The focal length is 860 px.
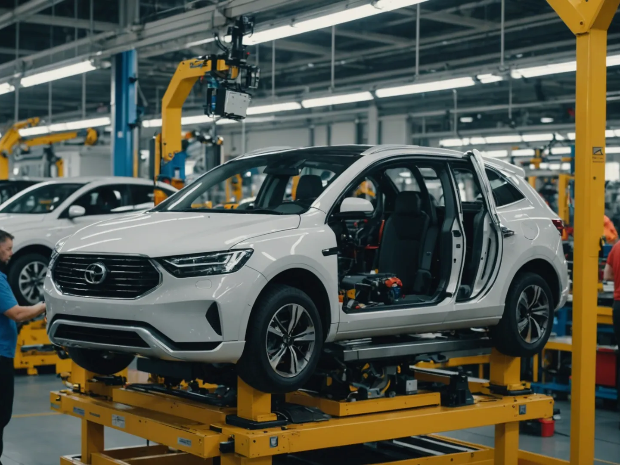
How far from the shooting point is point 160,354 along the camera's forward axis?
402 centimetres

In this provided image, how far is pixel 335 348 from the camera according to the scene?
459 centimetres

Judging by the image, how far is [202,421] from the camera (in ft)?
14.4

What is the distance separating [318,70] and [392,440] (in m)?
17.4

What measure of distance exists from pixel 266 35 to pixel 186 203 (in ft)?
18.5

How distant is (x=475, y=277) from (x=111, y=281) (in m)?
2.24

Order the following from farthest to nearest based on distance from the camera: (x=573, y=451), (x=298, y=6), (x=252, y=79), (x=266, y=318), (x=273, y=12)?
(x=273, y=12), (x=298, y=6), (x=252, y=79), (x=573, y=451), (x=266, y=318)

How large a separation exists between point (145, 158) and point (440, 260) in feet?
78.1

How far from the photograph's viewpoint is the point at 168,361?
14.8 feet

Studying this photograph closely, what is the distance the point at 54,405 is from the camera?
526 centimetres

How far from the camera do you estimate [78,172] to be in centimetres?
3250

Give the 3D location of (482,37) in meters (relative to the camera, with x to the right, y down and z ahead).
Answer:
(3.45, -3.90, 17.38)

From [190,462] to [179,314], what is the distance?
1.69 metres

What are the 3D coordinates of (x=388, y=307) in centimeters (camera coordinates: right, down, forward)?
(43, 41, 476)

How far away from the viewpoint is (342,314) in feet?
14.8

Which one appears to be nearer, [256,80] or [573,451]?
[573,451]

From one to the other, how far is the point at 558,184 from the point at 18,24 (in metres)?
11.4

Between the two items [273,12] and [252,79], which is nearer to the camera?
[252,79]

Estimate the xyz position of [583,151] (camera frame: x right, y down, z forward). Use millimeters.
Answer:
(1593, -471, 5092)

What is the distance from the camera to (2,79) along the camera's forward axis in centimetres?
1500

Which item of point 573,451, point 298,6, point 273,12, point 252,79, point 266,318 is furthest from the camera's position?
point 273,12

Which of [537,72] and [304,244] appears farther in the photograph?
[537,72]

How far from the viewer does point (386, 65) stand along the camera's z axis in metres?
21.6
